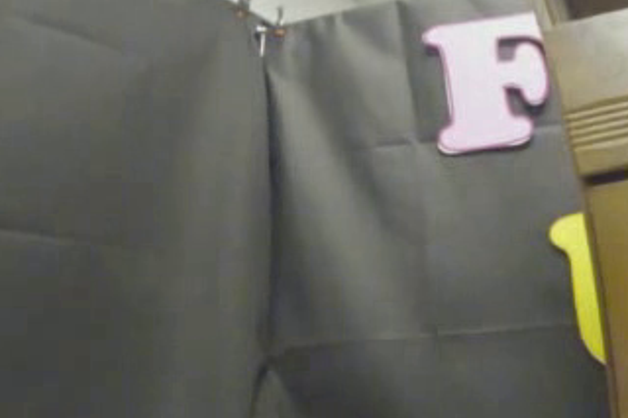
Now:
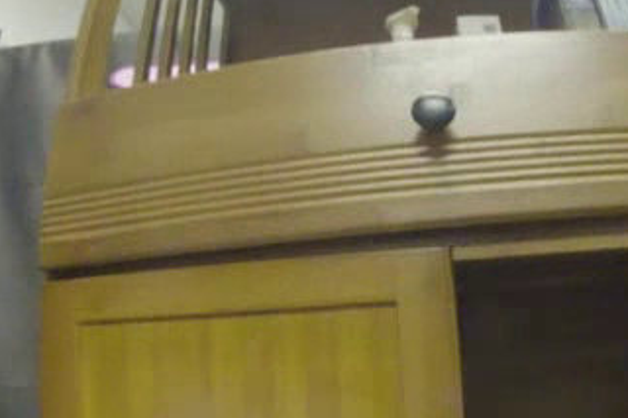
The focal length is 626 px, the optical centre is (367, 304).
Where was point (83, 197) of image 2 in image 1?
[607, 108]
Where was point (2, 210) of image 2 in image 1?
[351, 168]
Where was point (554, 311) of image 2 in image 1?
out of view
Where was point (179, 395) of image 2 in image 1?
out of view
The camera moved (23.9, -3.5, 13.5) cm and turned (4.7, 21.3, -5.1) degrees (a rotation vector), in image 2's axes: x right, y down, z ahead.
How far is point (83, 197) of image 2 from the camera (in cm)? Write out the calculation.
In image 1: (607, 108)
Lens distortion: too large to triangulate
Depth ≈ 43.2 cm
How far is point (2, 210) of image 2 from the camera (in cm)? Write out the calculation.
In image 1: (351, 168)
Lens distortion: too large to triangulate
Depth ≈ 107.3 cm
